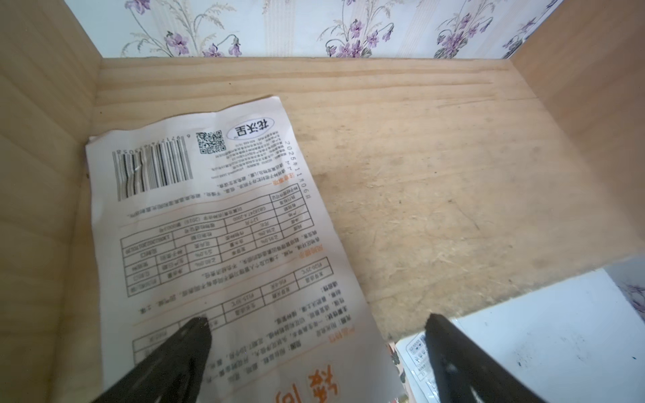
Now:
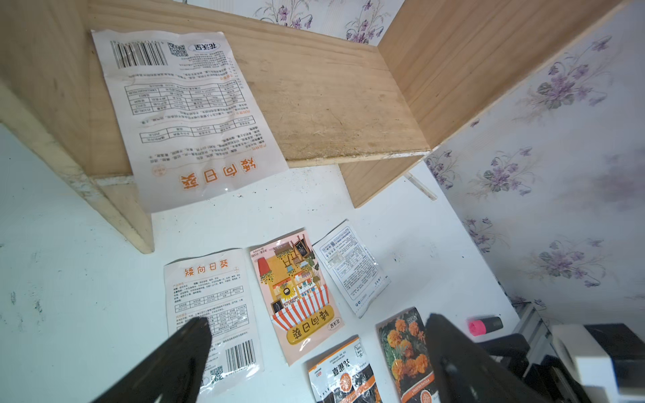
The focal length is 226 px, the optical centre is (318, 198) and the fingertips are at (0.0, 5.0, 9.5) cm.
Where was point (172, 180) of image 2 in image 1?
out of view
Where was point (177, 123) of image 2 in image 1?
[199, 305]
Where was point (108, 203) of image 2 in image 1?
out of view
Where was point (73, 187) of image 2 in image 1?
out of view
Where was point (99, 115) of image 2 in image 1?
[76, 305]
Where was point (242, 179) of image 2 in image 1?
out of view
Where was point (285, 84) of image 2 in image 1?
[376, 164]
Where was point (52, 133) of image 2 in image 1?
out of view
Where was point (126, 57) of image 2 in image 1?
[133, 177]
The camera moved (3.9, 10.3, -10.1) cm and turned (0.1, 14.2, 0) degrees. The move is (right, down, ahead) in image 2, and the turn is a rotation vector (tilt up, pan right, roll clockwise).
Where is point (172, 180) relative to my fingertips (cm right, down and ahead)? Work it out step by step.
In image 1: out of view, so can't triangulate
Estimated depth ≈ 17.0 cm
Right of the camera = (x − centre x) × depth ÷ focal length = (172 − 318) × 17.0 ÷ 226 = -11.0 cm
Down from the camera = (y − centre y) × depth ÷ focal length = (180 − 198) × 17.0 ÷ 226 = -1.4 cm
From the fingertips = (right, down, depth) − fingertips = (-11.0, -1.4, 17.0) − (0.0, 5.0, 9.5) = (-11.0, -6.4, 7.5) cm
Between the fingers? no
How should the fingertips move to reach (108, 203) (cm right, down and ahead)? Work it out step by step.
In image 1: out of view, so can't triangulate
Estimated depth ≈ 18.8 cm
Right of the camera = (x − centre x) × depth ÷ focal length = (108 − 318) × 18.8 ÷ 226 = -17.5 cm
Down from the camera = (y − centre y) × depth ÷ focal length = (203 − 198) × 18.8 ÷ 226 = 0.4 cm
From the fingertips = (right, down, depth) − fingertips = (-17.5, 0.4, 18.8) − (0.0, 5.0, 9.5) = (-17.5, -4.6, 9.3) cm
Between the fingers? no
